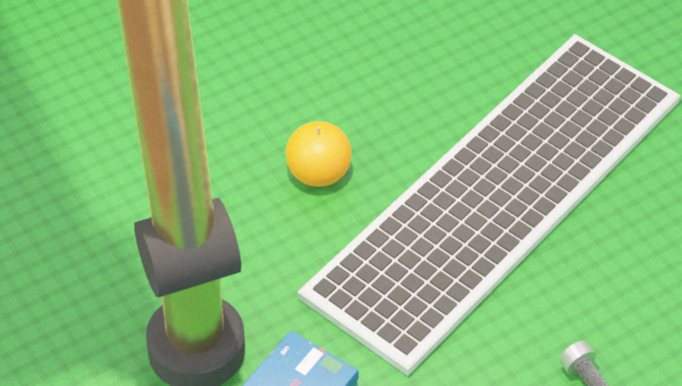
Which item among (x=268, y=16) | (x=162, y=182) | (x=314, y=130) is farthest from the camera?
(x=268, y=16)

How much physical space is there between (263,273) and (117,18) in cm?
36.8

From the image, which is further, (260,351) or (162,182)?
(260,351)

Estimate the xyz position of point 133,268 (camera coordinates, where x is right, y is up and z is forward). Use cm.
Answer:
(-19.3, -7.0, 165.4)

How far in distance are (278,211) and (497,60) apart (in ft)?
0.976

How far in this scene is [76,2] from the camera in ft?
6.145

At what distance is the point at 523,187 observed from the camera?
1703 millimetres

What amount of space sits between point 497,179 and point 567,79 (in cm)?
15.3

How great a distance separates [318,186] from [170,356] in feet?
0.813

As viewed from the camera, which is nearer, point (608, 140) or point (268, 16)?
point (608, 140)

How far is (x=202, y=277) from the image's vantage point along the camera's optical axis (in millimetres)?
1457

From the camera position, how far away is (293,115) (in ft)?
5.829

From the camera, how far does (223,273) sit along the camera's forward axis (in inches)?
57.73

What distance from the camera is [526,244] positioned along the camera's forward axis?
1660mm

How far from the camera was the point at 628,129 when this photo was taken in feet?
5.733

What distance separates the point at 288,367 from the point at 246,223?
0.361 m

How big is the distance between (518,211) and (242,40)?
14.16 inches

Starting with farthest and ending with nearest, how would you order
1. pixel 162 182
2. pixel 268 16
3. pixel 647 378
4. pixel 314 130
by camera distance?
pixel 268 16 → pixel 314 130 → pixel 647 378 → pixel 162 182

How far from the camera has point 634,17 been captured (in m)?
1.870

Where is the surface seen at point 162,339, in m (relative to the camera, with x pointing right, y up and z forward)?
(-0.157, -0.129, 1.562)

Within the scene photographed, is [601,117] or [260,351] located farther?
[601,117]

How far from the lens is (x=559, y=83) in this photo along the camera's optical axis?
1.786 m

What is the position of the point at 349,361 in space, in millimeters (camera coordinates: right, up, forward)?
(8, -151, 1592)
